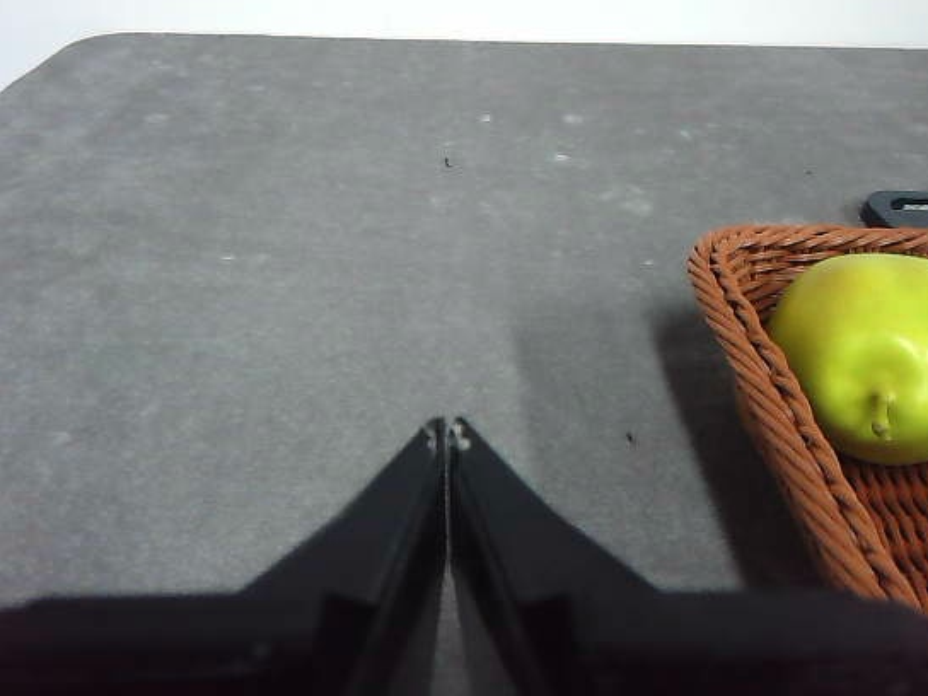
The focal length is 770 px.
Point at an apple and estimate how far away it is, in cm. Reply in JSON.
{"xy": [875, 330], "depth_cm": 23.5}
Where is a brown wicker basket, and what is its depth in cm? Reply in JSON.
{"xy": [853, 509], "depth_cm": 18.9}
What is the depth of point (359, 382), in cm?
32.1
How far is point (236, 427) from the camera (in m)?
0.298
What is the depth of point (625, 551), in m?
0.256
